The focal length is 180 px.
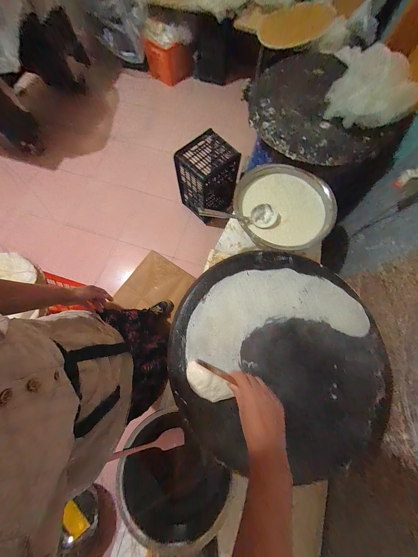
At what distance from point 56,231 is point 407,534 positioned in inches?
84.54

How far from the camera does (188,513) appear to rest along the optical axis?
1.883 feet

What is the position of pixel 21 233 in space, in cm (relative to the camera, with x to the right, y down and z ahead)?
(-137.2, -33.3, 132.3)

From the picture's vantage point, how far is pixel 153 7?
1.418m

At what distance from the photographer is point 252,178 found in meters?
0.832

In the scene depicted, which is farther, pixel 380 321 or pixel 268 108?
pixel 268 108

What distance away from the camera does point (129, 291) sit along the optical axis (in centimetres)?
142.6

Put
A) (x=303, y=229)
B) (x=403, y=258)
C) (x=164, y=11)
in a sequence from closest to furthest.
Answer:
(x=403, y=258)
(x=303, y=229)
(x=164, y=11)

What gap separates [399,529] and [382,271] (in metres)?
0.678

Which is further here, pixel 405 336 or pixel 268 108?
pixel 268 108

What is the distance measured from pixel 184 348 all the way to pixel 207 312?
10.7 centimetres

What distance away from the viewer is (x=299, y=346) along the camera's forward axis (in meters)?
0.464

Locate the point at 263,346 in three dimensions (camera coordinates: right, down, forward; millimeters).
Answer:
(139, 173, 459)

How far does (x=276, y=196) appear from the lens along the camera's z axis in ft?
2.586

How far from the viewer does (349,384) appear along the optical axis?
434 millimetres

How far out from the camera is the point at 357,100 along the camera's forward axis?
0.653m

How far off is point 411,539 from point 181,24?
2.944 metres

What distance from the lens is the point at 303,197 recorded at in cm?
77.6

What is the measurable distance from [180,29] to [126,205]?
1549 millimetres

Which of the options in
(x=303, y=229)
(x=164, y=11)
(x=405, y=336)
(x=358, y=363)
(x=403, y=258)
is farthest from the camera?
(x=164, y=11)

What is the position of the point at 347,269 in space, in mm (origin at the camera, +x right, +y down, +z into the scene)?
(651, -44, 846)

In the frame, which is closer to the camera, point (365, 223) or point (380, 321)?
point (380, 321)

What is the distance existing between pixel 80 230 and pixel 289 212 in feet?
5.175
